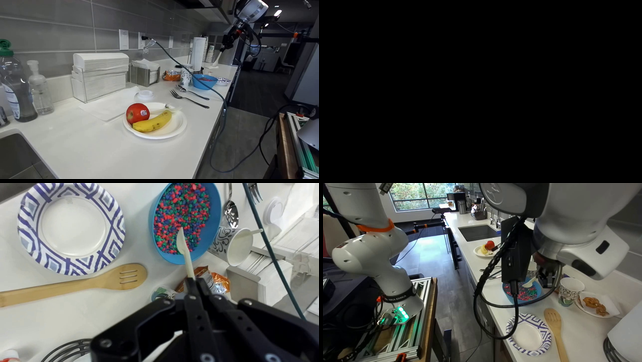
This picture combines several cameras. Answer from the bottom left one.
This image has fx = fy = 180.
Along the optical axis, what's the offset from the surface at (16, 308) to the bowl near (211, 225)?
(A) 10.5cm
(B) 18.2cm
(A)
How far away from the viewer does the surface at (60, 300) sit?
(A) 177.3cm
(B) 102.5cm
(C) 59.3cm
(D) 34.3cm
(D)
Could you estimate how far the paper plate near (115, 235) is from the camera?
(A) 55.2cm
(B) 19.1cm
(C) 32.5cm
(C)
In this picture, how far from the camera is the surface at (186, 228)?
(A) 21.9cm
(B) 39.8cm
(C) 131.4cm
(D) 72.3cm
(B)
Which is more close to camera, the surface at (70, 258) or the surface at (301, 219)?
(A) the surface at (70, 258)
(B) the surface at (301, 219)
(A)
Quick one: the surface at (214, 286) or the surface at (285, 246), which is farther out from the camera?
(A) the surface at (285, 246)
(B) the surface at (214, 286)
(A)
